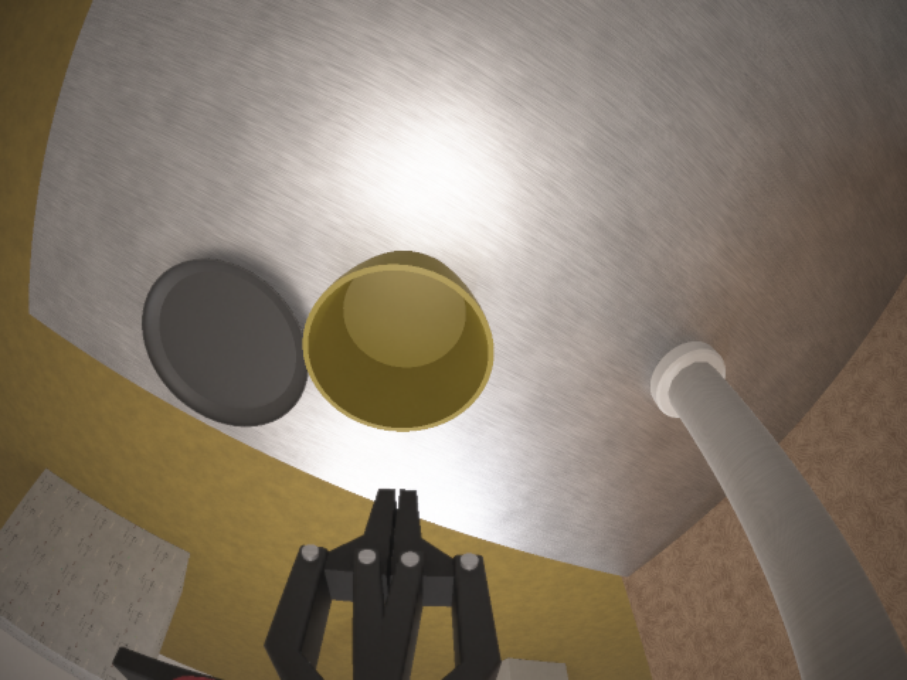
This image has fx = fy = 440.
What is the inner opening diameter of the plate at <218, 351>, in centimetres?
Approx. 19.0 centimetres.
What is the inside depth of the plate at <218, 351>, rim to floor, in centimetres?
Approx. 1.1 centimetres.
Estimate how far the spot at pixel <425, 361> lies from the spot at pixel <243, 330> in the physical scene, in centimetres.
Approx. 18.4 centimetres.
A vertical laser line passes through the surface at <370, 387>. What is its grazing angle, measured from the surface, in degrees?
Approx. 11 degrees.
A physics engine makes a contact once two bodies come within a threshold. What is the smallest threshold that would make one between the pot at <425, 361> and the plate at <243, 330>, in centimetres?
Approx. 3.2 centimetres.
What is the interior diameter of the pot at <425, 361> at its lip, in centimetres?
Approx. 13.8 centimetres.
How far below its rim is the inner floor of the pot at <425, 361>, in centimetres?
Approx. 7.5 centimetres.
